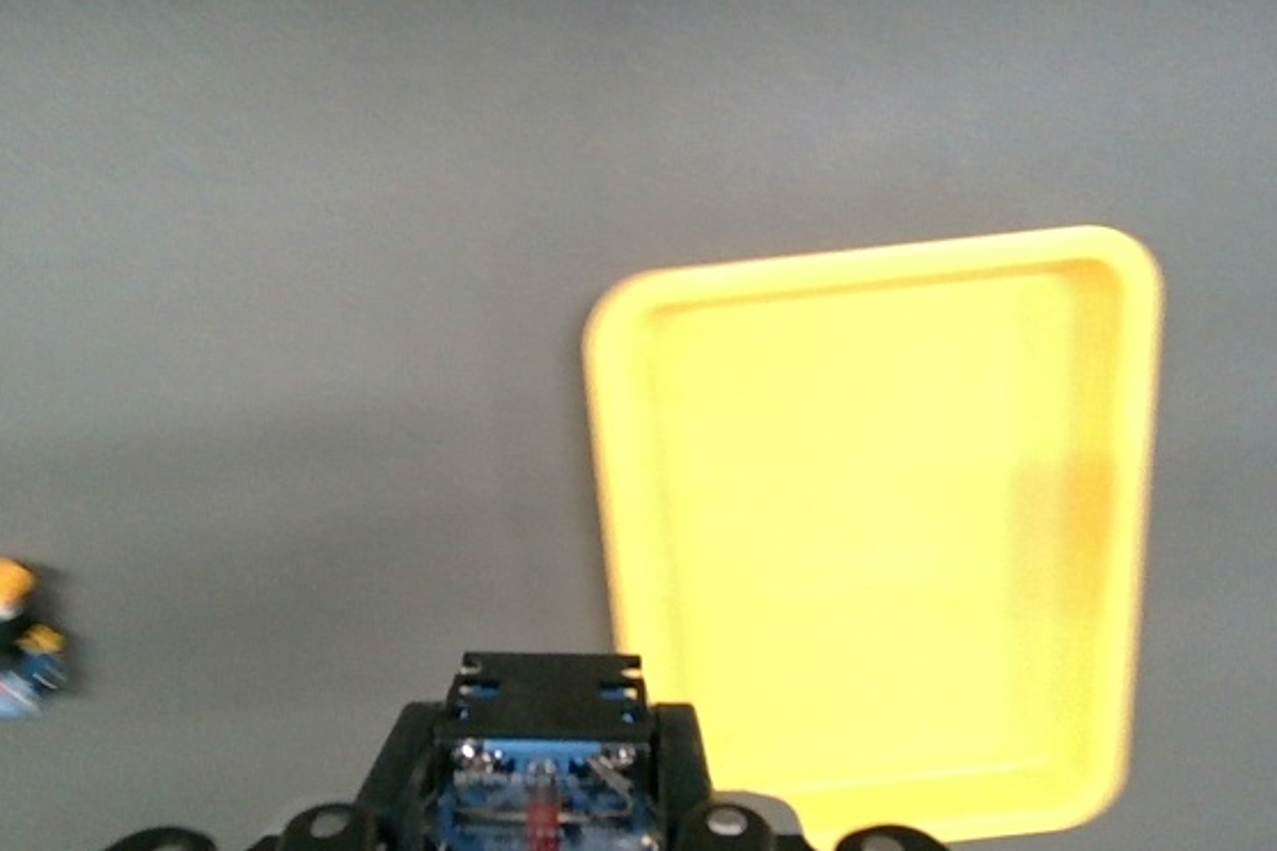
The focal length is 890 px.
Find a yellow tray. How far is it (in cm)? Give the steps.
Position in the image: (870, 455)
Opposite edges: (611, 573), (1142, 521)
Size in the image = sqrt((1142 - 611)^2 + (573 - 521)^2) = 534 px
Physical size ≈ 27.0 cm
Distance = focal length * physical size / size in the image = 890 * 27.0 / 534 = 45.0 cm
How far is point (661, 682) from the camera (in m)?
0.487
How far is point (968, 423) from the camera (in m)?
0.455
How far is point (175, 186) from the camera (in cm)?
42.2
